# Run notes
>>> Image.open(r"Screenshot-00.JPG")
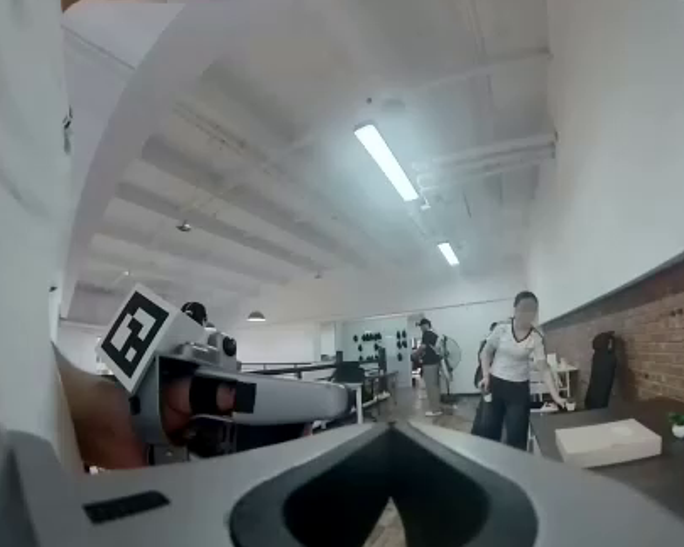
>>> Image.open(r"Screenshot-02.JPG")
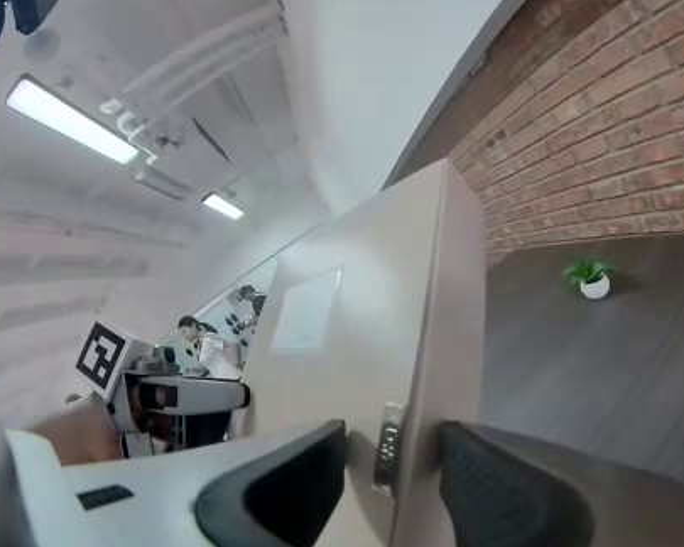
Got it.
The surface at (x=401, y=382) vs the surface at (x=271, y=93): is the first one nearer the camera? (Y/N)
Y
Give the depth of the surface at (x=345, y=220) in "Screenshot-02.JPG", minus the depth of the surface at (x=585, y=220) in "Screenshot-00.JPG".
-120 centimetres
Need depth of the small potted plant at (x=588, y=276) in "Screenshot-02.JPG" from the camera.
36 centimetres
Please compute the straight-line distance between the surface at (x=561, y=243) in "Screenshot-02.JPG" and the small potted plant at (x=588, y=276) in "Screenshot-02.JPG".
45 centimetres
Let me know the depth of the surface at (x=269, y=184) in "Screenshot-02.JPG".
459 centimetres
